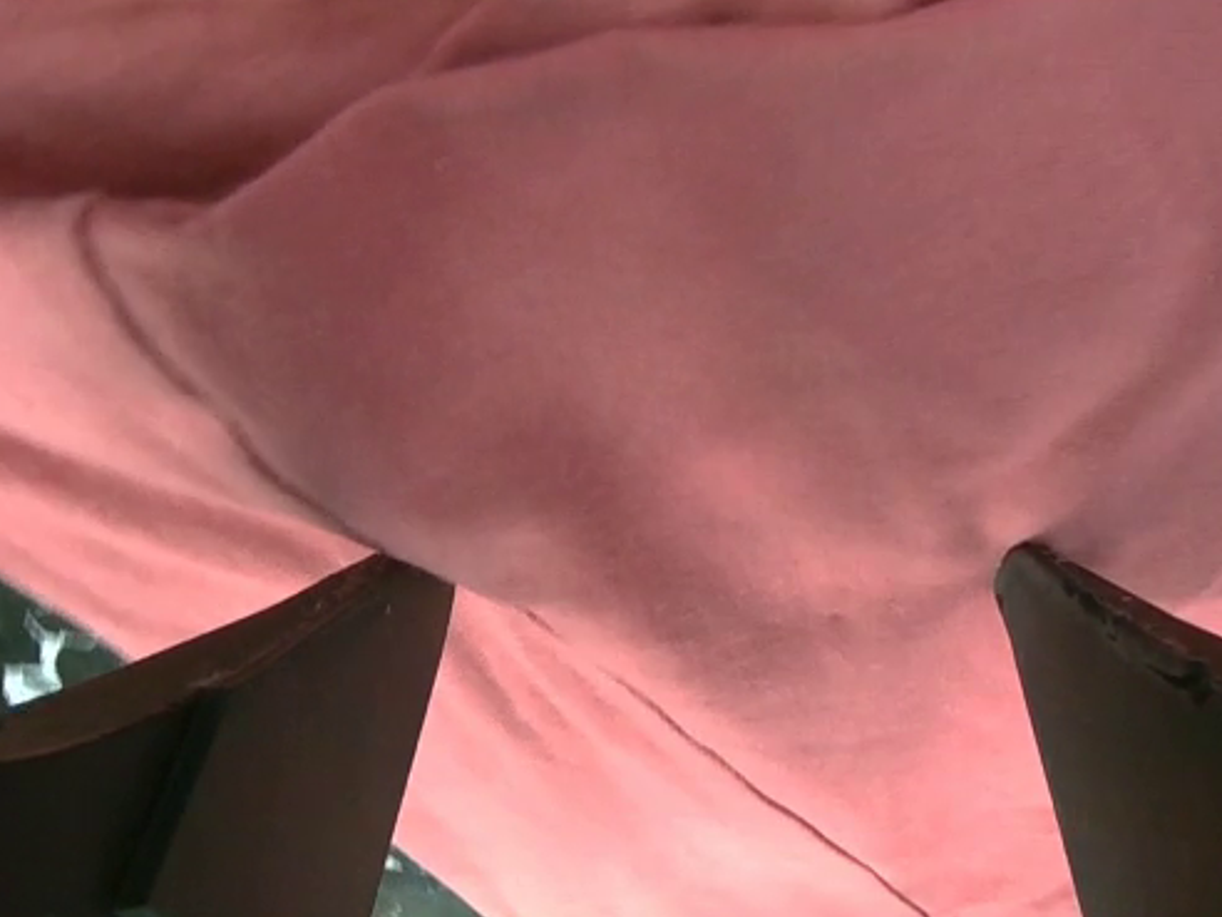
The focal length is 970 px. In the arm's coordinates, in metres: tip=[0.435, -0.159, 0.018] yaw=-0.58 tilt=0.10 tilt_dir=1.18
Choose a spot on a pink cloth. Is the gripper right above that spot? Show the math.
Pink cloth: at (694, 242)
Going straight down, the gripper lands at: (726, 569)
Error right in the image ≈ -0.004 m
Error up in the image ≈ 0.056 m
Image right, in the arm's axes = (cos(yaw), sin(yaw)) = (cos(-0.58), sin(-0.58)) = (0.836, -0.548)
Image up, in the arm's axes = (-sin(yaw), cos(yaw)) = (0.548, 0.836)
Move = error right × image right + error up × image up = -0.004 × (0.836, -0.548) + 0.056 × (0.548, 0.836) = (0.027, 0.049) m
Goal = tip + move = (0.435, -0.159) + (0.027, 0.049) = (0.462, -0.110) m
Length of the move = √(0.027² + 0.049²) = 0.056 m
Lined up (within 0.02 m)? 0.056 ≥ 0.02, so no
